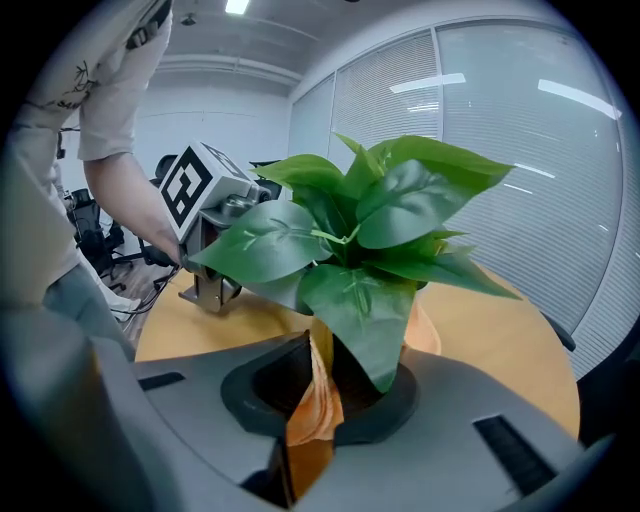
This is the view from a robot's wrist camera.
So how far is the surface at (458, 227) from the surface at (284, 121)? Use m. Approximately 2.921 m.
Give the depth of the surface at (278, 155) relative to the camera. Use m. 2.236 m.
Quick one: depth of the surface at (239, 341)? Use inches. Maybe 6.0 in.
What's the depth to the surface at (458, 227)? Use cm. That's 66.7 cm.
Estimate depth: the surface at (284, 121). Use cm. 206.5 cm, roughly.
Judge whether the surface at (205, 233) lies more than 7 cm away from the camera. yes
